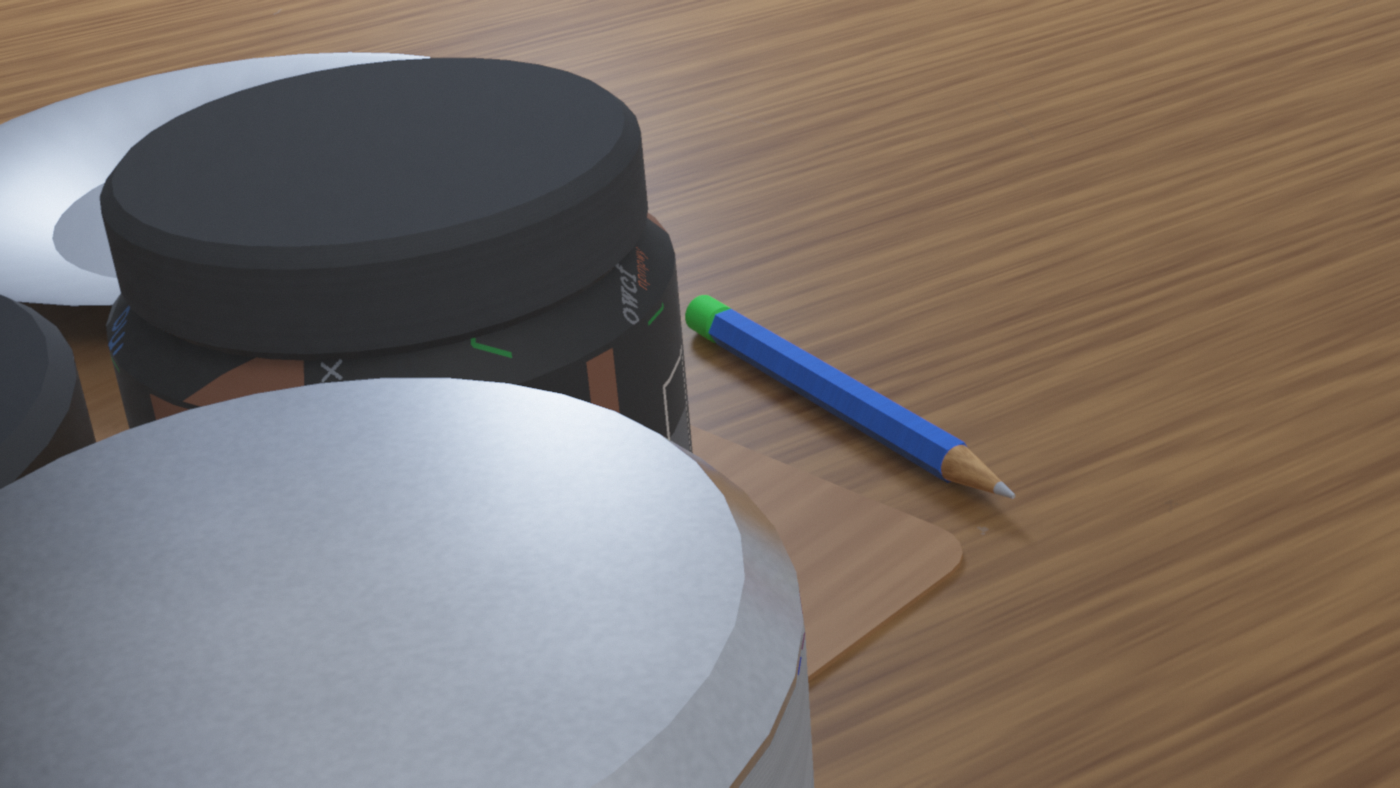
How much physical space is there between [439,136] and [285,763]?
0.139m

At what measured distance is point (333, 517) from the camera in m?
0.147

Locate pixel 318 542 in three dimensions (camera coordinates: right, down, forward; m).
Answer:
(-0.029, 0.011, 0.144)

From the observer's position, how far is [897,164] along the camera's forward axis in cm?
49.2

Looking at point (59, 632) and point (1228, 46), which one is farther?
point (1228, 46)

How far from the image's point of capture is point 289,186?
235 millimetres

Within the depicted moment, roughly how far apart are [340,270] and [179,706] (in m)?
0.097

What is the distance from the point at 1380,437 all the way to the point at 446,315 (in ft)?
0.680

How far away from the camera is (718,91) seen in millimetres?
552

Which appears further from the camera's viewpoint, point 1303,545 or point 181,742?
point 1303,545

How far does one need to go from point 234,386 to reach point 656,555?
4.09 inches

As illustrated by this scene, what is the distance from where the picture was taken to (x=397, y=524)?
0.145 meters

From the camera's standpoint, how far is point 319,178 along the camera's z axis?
237 mm

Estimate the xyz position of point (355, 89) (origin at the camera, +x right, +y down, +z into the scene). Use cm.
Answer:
(-4.9, -4.3, 26.6)

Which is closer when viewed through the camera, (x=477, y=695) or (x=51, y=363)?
(x=477, y=695)

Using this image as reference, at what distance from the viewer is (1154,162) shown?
481 mm

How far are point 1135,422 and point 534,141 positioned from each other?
6.61 inches

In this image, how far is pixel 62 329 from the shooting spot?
1.439ft

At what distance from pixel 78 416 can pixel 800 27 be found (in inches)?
12.51

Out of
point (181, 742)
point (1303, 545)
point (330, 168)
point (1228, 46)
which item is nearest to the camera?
point (181, 742)

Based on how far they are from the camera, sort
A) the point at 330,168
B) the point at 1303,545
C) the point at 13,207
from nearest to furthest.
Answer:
1. the point at 330,168
2. the point at 1303,545
3. the point at 13,207

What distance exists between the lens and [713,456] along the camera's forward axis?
0.366 m

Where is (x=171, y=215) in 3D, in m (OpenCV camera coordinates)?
(-0.064, -0.022, 0.230)
